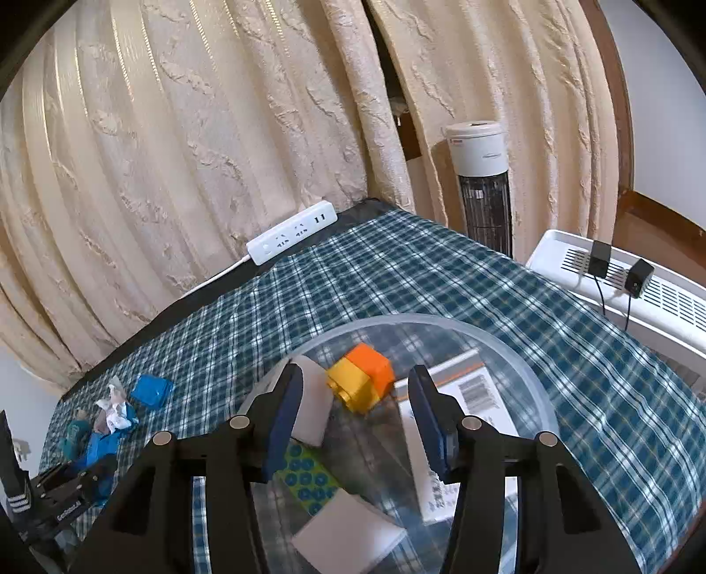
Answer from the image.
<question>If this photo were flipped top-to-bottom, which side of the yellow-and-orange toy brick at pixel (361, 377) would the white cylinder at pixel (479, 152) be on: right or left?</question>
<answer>Right</answer>
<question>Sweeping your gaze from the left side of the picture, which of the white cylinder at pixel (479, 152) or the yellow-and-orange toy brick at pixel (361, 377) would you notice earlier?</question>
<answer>The yellow-and-orange toy brick</answer>
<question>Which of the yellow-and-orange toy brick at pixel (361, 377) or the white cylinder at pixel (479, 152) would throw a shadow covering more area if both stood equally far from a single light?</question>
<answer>The white cylinder</answer>
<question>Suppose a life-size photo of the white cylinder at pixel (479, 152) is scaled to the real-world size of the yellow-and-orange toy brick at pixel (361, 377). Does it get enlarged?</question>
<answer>No</answer>
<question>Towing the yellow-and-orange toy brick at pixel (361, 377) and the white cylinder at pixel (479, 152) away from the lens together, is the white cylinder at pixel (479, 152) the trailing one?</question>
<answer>No</answer>
